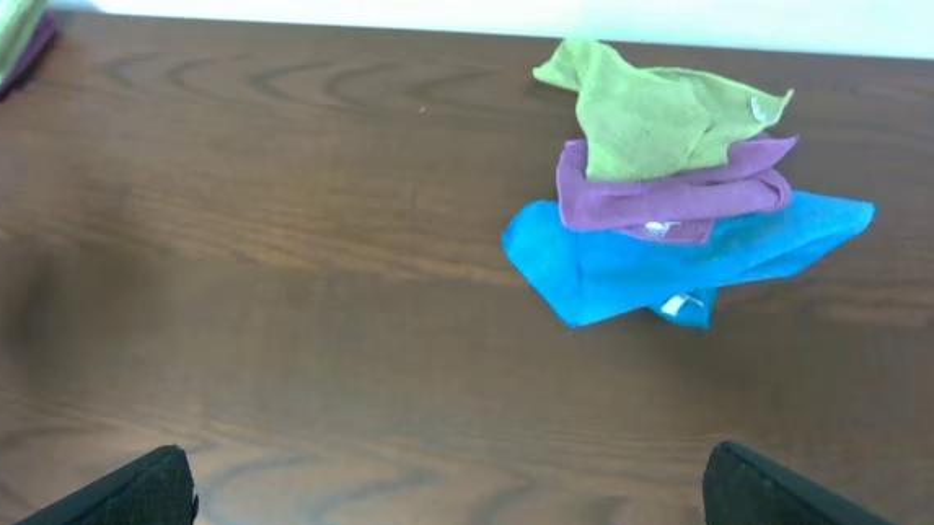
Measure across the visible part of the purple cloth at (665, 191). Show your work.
True size ≈ 22.3 cm
Edge pixels: (559, 194), (789, 188)
Apparent size = √((789 − 559)² + (194 − 188)²) = 230 px
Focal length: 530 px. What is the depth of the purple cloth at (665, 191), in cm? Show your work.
Distance from the camera = focal length × true size / apparent size = 530 × 22.3 / 230 = 51.4 cm
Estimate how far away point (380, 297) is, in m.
0.517
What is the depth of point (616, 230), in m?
0.500
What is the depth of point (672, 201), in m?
0.490
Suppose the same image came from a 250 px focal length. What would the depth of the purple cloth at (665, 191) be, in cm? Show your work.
Distance from the camera = focal length × true size / apparent size = 250 × 22.3 / 230 = 24.2 cm
